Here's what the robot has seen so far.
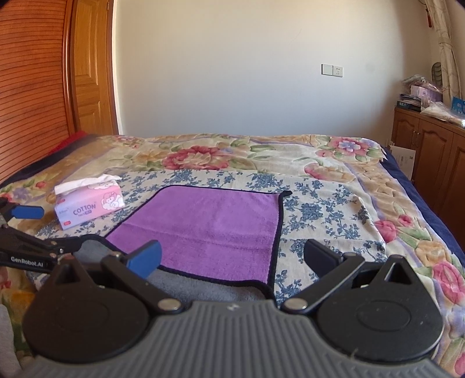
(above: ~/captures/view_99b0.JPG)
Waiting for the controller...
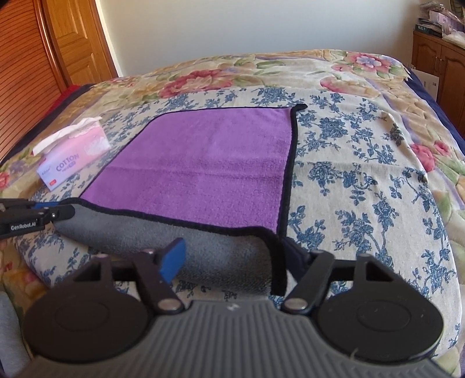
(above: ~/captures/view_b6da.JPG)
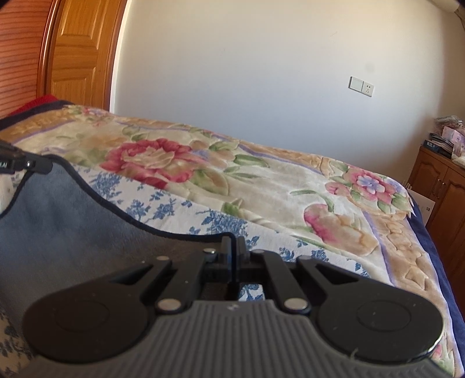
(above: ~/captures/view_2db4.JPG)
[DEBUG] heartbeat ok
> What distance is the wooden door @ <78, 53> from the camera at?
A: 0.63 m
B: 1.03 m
B
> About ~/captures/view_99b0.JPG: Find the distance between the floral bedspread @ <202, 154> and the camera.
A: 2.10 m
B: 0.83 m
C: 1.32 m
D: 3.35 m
B
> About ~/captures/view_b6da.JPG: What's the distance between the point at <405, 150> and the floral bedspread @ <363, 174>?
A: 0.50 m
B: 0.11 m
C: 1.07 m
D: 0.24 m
B
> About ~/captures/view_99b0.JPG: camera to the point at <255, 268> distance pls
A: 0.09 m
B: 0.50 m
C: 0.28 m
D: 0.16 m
C
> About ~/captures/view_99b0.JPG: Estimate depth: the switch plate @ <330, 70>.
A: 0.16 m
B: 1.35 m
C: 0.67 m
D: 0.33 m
B
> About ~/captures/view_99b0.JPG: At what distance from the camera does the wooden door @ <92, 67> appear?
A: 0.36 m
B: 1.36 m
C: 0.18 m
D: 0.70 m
B
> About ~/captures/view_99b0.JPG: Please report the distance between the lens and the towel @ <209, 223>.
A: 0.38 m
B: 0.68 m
A
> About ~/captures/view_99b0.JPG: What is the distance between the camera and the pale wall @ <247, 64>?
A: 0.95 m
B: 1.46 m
B
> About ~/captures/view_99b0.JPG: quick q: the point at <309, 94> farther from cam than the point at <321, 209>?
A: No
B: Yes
B
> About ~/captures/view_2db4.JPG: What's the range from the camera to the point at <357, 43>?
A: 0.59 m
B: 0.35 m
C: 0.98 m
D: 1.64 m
C
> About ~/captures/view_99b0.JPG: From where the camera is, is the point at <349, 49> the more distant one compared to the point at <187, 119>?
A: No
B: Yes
A
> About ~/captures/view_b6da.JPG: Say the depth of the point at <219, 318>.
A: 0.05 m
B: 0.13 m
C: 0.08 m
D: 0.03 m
A
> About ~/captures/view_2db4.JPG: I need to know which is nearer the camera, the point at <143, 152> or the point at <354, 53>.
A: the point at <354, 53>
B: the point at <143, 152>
B
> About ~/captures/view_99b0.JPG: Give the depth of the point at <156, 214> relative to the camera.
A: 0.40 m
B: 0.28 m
A
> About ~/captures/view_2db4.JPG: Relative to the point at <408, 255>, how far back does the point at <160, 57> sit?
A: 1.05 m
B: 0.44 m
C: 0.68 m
A
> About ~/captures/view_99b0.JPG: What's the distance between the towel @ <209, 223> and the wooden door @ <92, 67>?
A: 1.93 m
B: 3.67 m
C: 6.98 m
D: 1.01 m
A
